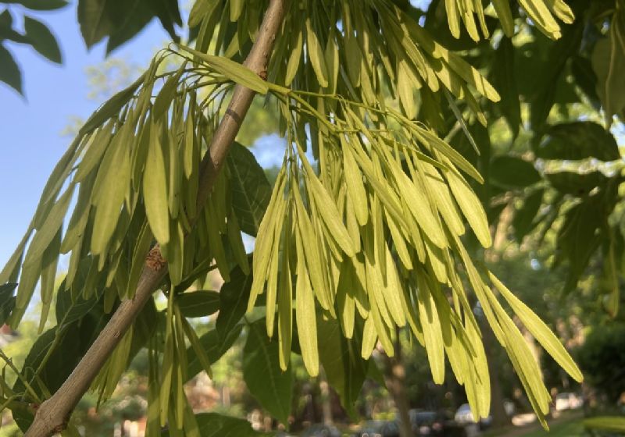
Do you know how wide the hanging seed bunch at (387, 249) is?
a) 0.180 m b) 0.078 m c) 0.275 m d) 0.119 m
b

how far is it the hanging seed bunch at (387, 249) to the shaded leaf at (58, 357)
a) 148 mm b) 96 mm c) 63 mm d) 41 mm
a

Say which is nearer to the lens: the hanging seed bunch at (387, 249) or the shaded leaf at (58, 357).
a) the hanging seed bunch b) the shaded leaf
a

